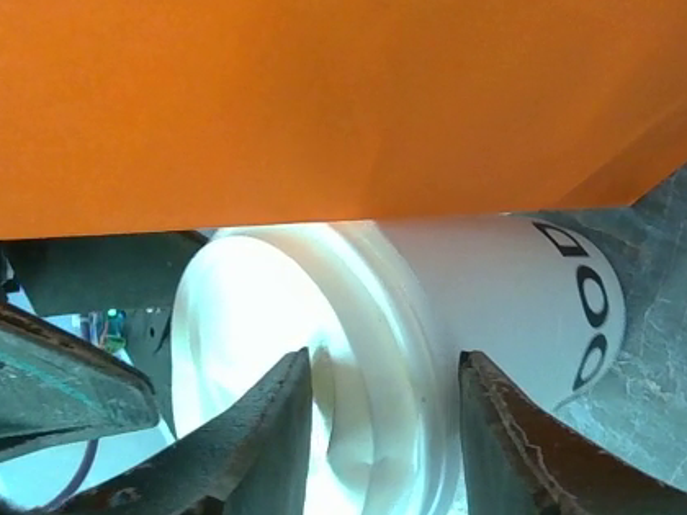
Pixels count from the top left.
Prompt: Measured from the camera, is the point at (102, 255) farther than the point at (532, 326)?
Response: Yes.

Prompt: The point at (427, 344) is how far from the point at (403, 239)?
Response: 1.0 inches.

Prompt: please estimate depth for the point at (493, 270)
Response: 6.8 inches.

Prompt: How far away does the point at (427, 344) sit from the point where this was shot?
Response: 5.8 inches.

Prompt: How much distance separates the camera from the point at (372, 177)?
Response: 5.2 inches.

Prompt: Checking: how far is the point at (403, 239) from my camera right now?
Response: 6.2 inches.

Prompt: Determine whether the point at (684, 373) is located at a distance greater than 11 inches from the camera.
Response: No.

